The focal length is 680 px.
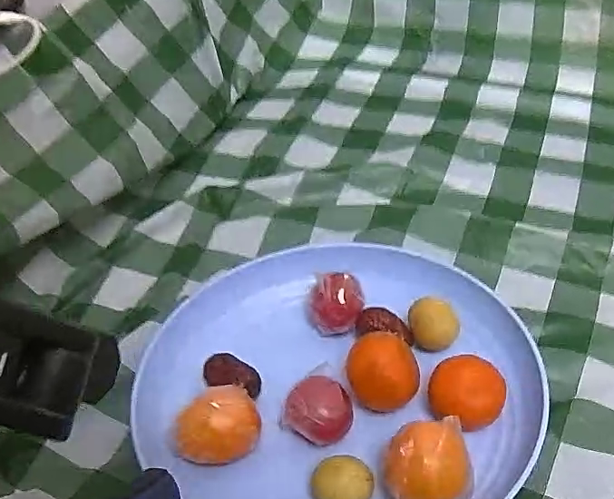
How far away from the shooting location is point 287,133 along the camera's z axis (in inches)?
20.74

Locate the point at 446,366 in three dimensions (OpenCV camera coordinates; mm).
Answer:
(66, 55, 316)

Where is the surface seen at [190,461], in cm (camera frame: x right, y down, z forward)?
(-5.7, 9.8, 30.7)

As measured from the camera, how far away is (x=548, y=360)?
33.9cm

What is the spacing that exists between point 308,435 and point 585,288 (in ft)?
0.616

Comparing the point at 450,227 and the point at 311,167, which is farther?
the point at 311,167

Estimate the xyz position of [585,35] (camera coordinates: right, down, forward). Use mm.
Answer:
(247, -201, 562)

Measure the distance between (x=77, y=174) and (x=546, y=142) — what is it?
339 millimetres

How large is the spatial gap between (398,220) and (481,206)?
66 mm

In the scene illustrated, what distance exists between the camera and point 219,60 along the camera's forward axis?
55.0cm

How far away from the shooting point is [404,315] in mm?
368

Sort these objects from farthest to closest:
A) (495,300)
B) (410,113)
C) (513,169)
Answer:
(410,113), (513,169), (495,300)

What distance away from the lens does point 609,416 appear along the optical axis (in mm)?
307

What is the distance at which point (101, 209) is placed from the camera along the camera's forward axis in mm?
435

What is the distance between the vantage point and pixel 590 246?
0.400 m

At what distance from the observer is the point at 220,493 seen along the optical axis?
29.5 cm

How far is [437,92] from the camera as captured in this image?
0.563 meters

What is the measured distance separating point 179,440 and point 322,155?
0.872ft

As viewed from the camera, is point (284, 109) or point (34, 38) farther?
point (284, 109)

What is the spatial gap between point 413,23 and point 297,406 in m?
0.447

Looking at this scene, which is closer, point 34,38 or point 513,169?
point 34,38

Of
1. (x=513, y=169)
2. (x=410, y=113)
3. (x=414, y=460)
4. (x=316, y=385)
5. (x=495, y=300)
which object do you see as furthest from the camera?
(x=410, y=113)

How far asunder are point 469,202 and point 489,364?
0.542 feet
